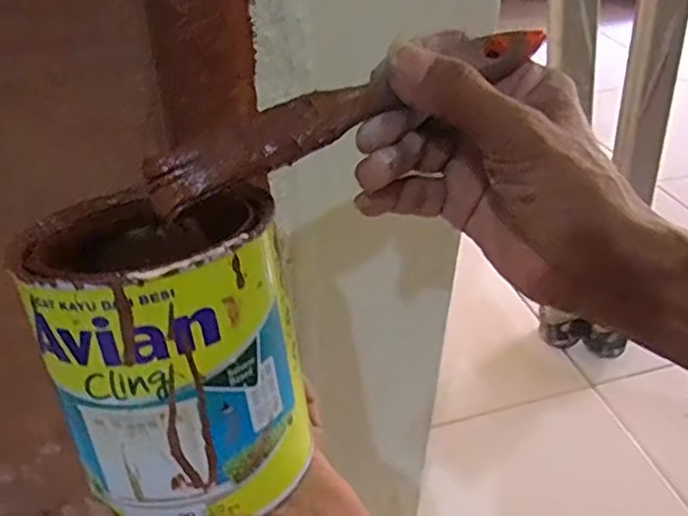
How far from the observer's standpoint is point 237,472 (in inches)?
10.19

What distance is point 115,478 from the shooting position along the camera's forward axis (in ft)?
0.832

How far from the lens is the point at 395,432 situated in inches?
21.83

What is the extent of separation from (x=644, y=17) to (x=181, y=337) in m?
0.594

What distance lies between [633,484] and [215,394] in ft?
2.028

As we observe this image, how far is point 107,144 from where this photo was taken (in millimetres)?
424

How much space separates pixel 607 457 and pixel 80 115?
2.104 feet

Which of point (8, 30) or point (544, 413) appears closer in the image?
point (8, 30)

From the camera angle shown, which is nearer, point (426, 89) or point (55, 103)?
point (426, 89)

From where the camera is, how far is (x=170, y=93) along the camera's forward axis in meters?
0.329

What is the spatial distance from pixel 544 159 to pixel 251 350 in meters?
0.134

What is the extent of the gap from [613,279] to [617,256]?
0.012m

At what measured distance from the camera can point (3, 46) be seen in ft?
1.270

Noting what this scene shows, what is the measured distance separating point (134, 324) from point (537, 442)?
63.5cm

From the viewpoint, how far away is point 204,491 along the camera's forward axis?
0.256 meters

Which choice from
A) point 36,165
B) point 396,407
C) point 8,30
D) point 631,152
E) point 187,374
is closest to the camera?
point 187,374

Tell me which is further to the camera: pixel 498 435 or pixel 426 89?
pixel 498 435

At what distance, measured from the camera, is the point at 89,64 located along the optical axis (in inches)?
15.55

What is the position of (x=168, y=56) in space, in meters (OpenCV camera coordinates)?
(-0.086, -0.098, 0.319)

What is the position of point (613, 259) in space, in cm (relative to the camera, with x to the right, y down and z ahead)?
(10.4, 0.1, 25.1)

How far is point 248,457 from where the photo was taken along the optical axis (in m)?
0.261

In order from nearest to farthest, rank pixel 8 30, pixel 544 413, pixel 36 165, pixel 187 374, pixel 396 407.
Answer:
pixel 187 374 → pixel 8 30 → pixel 36 165 → pixel 396 407 → pixel 544 413

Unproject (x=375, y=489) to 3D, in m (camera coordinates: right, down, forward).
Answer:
(0.030, 0.218, 0.612)
